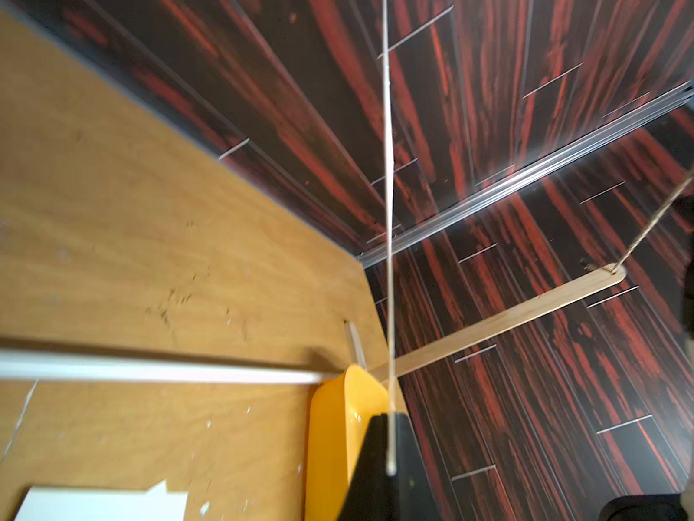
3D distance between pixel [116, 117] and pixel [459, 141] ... 532 mm
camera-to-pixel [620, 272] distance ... 374 mm
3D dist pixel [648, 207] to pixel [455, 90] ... 550 mm
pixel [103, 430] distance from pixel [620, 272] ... 581 mm
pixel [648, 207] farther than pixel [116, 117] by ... 262 mm
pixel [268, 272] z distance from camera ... 443 mm
